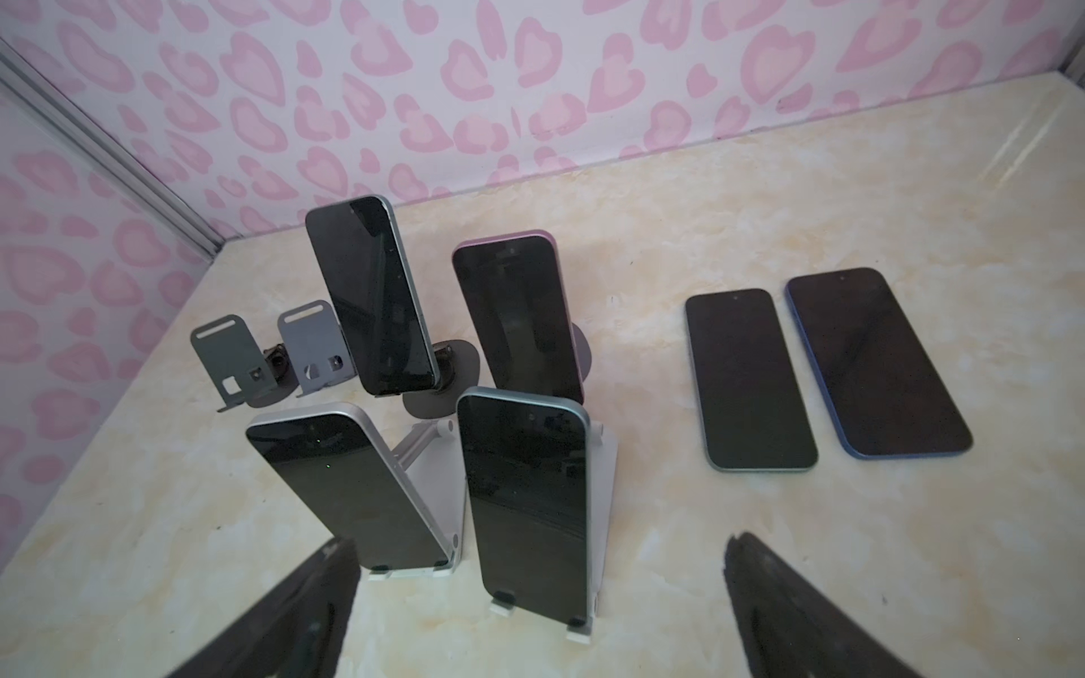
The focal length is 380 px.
Suppose you trimmed away the right half of the picture. Would most of the back phone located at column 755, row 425 remain?
No
If an object at the centre and the back phone were listed from right to left, would the back phone be listed before or after the centre object?
Before
